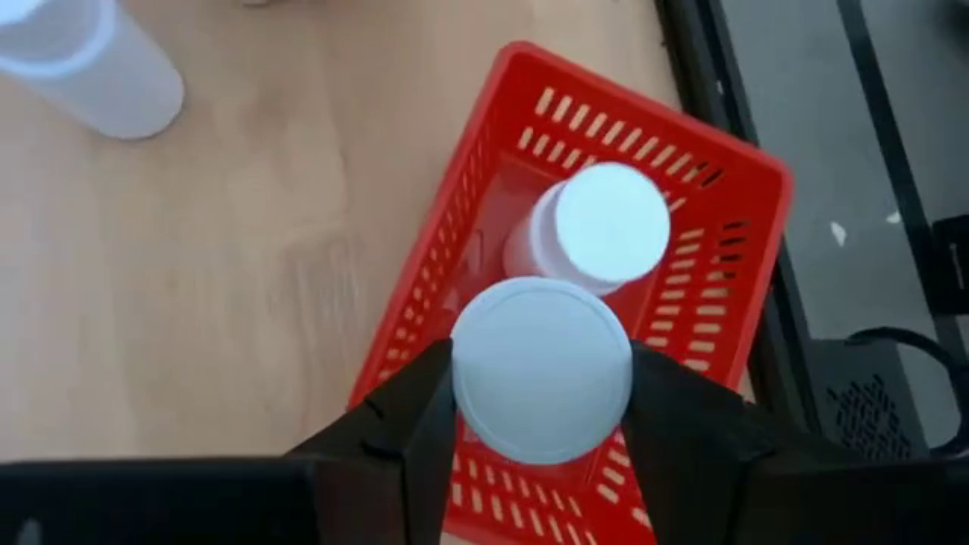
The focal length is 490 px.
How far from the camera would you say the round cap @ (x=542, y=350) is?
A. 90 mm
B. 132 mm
A.
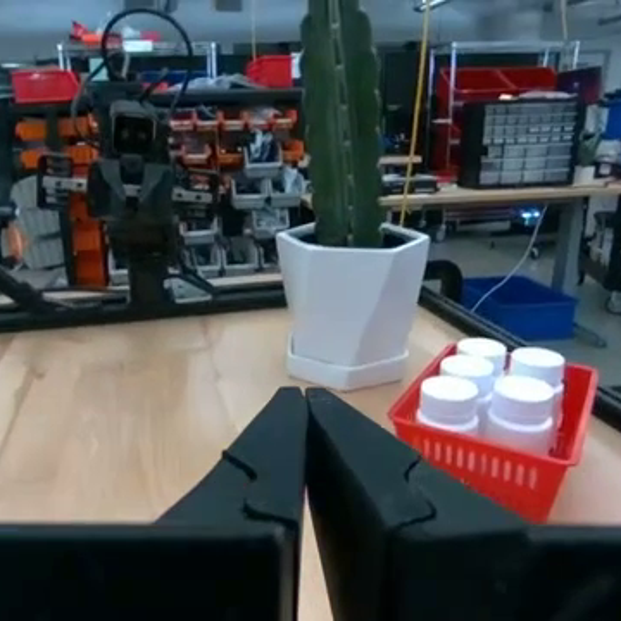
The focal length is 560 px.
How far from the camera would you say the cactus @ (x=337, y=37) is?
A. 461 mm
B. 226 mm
A.
